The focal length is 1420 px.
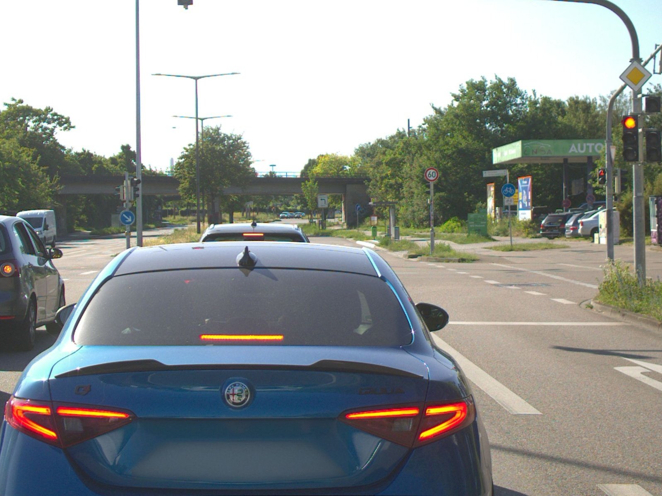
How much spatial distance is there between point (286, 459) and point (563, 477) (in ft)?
14.0

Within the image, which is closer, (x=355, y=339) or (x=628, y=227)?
(x=355, y=339)

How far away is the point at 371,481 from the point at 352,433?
0.19 m

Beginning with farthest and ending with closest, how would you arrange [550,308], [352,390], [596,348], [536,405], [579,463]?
[550,308] → [596,348] → [536,405] → [579,463] → [352,390]

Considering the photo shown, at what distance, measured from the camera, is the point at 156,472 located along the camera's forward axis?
4.60 meters

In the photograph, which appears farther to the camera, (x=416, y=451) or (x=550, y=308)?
(x=550, y=308)

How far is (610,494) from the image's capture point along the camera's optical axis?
317 inches

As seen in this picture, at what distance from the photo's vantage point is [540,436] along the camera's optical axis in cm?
1020

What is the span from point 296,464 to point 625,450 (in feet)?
18.1

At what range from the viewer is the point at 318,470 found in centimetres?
456

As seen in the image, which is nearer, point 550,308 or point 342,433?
point 342,433

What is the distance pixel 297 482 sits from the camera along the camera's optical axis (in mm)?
4622

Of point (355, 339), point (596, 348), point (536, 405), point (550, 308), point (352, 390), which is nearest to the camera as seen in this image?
point (352, 390)

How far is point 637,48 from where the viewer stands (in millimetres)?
24691

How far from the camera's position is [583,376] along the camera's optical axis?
14.4 metres

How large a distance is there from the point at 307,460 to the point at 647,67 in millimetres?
21282

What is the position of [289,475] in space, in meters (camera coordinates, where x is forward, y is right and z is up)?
(4.64, -0.14, -0.74)

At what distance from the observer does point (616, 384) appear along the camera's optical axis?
1362 centimetres

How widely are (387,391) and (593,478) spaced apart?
14.0 ft

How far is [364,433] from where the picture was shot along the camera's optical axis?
4598 mm

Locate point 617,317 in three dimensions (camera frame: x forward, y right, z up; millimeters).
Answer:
(22462, 4517, -1093)

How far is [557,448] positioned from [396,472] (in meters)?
5.17

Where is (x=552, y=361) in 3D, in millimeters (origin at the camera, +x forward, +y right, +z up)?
(15899, 2472, -1254)
